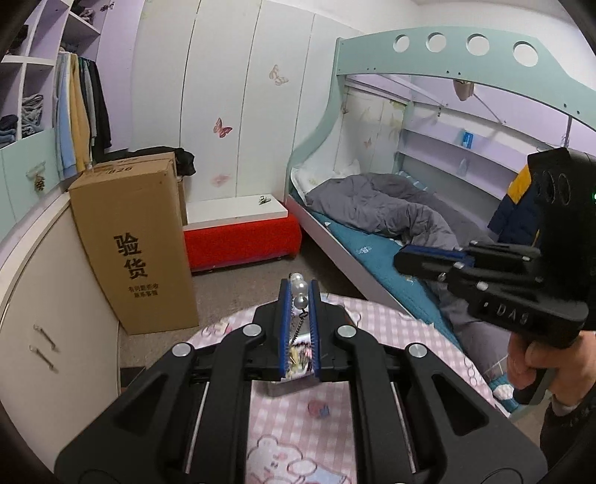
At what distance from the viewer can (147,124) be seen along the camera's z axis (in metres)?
1.063

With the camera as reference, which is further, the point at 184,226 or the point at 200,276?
the point at 200,276

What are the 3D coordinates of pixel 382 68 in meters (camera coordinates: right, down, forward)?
(0.476, -0.926, 1.022)

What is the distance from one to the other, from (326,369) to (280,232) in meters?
1.425

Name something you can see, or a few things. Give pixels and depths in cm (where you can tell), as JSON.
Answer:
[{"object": "thin dark chain", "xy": [298, 330]}, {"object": "pink checked tabletop", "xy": [298, 417], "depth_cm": 23.2}]

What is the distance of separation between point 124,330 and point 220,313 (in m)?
0.589

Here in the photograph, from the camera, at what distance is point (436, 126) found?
5.361 ft

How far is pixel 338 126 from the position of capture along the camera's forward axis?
166.1 centimetres

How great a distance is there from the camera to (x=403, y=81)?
3.996ft

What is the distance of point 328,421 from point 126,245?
883mm

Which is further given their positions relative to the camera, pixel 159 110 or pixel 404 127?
pixel 404 127

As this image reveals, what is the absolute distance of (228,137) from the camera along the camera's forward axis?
1368 mm

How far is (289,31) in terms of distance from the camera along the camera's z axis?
1.121 metres

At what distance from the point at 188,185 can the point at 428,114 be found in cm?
209.4

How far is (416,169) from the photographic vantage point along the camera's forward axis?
6.433 ft

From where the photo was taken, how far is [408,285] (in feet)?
3.023

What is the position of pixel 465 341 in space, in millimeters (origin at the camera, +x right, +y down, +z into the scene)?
(591, 398, 594)

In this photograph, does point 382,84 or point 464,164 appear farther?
point 382,84
